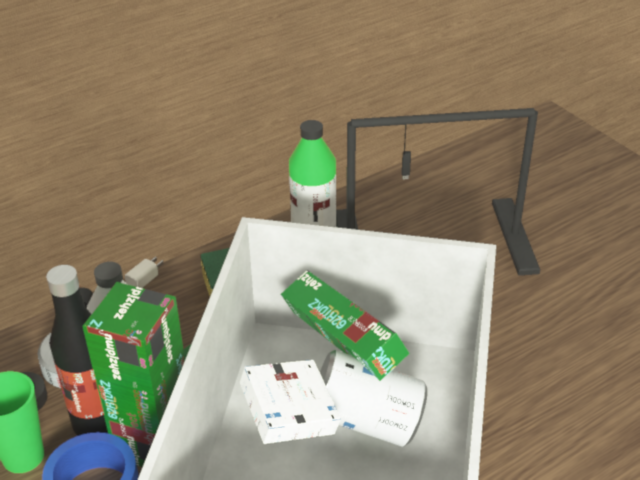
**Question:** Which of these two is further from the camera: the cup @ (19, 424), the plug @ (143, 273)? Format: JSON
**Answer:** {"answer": "plug"}

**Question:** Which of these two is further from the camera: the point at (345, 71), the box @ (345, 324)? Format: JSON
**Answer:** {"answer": "point at (345, 71)"}

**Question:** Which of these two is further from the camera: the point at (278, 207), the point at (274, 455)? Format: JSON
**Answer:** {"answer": "point at (278, 207)"}

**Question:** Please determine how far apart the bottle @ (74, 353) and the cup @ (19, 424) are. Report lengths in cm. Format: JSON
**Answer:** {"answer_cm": 9.6}

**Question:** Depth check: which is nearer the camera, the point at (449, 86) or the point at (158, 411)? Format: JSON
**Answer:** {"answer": "point at (158, 411)"}

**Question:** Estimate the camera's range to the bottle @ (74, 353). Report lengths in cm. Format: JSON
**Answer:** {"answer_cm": 103.0}

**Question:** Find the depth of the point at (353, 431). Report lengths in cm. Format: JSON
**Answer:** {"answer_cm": 112.2}

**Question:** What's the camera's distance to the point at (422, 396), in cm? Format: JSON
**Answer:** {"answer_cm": 101.8}

